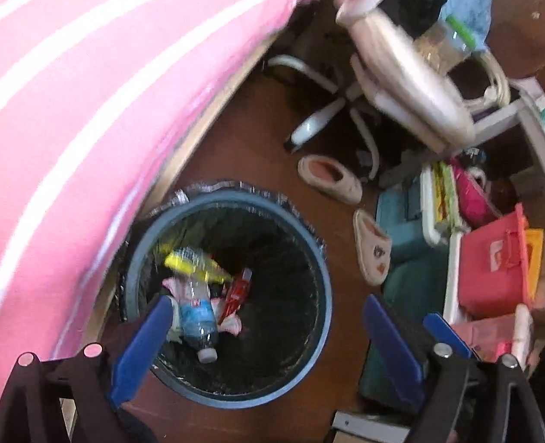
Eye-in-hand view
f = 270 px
The camera is separated from the spot at pixel <368, 238> by 84.6 cm.
Of the spot at pixel <391, 41> and the spot at pixel <58, 231>, the more remote from the camera is the spot at pixel <391, 41>.
The image puts the spot at pixel <176, 416> at a depth of 45.0 cm.
Relative to the camera, the spot at pixel <462, 200> sits at a depth of 68.4 cm.
The estimated depth of the spot at pixel <346, 313> from the camera is 75.7 cm.
The z-distance from the camera to the spot at pixel <176, 98> is 19.6 cm.
